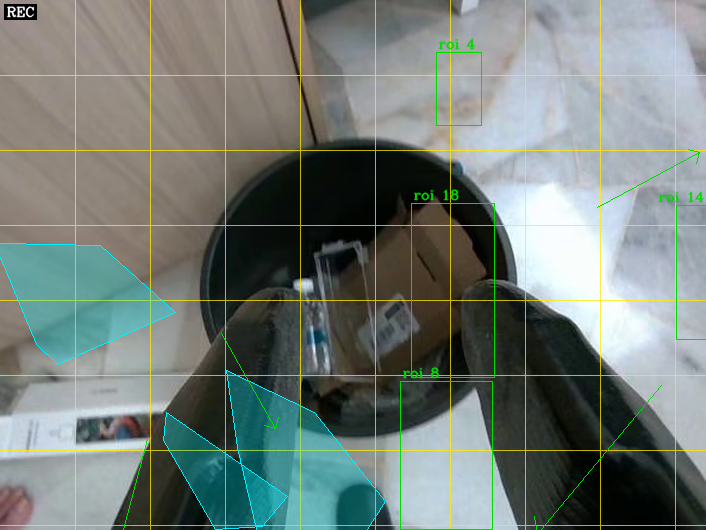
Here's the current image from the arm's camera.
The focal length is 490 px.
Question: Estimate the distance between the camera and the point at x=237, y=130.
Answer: 49.5 cm

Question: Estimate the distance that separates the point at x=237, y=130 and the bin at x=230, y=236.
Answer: 11.1 cm

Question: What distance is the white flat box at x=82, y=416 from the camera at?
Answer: 66.4 cm

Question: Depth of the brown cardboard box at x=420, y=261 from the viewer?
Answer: 54.1 cm

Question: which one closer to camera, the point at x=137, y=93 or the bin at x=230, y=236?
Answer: the point at x=137, y=93

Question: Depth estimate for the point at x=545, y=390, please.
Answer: 6.4 cm

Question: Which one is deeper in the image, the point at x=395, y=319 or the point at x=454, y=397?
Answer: the point at x=395, y=319

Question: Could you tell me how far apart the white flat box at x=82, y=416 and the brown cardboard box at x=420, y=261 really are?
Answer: 51.7 cm

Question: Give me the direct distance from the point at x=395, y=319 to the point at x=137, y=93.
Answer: 36.3 cm

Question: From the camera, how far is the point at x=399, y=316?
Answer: 57.7 cm

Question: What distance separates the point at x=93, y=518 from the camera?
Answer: 64.8 cm

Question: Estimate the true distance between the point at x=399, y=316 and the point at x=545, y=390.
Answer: 51.6 cm

